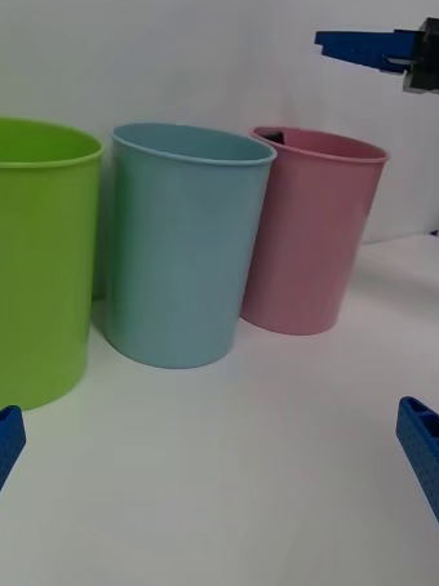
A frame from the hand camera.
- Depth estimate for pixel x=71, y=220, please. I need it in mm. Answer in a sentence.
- Relative to the camera, pixel x=71, y=220 sits at a depth of 389 mm.
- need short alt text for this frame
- Green, blue and pink bins lined up against a wall on a white surface, with blue gripper fingers at the edges.
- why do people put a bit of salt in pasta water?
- It seasons the pasta as it cooks.
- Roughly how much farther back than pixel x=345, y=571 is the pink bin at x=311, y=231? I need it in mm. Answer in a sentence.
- The depth gap between pixel x=345, y=571 and the farther pink bin at x=311, y=231 is 210 mm.
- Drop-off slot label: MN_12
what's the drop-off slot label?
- The drop-off slot label is MN_12.
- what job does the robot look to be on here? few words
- Probably sorting items into bins
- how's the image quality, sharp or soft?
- It's a bit soft and low-res, but the main objects are still clear.
